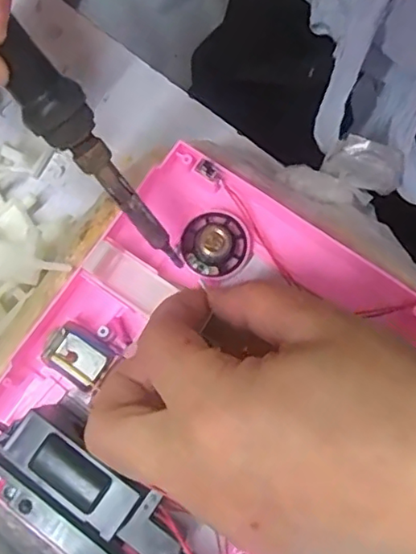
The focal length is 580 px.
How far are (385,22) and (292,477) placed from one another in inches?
7.17

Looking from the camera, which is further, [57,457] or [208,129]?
[208,129]

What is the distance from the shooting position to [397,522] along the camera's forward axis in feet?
0.54

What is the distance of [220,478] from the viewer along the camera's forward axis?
17.1 centimetres

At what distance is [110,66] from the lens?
12.16 inches

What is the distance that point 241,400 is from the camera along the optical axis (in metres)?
0.17

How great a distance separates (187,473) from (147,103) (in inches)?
7.98

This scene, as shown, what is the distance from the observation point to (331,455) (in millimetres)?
160

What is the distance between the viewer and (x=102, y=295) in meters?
0.25

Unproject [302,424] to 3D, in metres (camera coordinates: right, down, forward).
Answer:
(0.025, 0.040, 0.159)

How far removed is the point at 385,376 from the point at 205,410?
2.01 inches

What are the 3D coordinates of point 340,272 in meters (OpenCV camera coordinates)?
(0.058, -0.002, 0.256)

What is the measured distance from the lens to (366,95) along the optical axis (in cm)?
25.8

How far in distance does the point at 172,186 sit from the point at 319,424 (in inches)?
5.47

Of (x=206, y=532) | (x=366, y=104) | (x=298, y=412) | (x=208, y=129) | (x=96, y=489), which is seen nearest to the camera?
(x=298, y=412)

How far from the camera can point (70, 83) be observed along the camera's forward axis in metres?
0.19

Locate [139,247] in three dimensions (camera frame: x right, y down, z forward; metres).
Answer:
(-0.030, -0.013, 0.255)

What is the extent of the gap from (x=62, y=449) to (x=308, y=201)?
0.14 metres

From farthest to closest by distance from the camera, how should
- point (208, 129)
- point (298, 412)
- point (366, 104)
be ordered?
point (208, 129) > point (366, 104) > point (298, 412)

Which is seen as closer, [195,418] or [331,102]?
[195,418]

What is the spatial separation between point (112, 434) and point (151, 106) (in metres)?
0.18

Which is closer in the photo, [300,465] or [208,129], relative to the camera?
[300,465]

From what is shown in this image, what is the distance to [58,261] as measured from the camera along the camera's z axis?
24.9cm
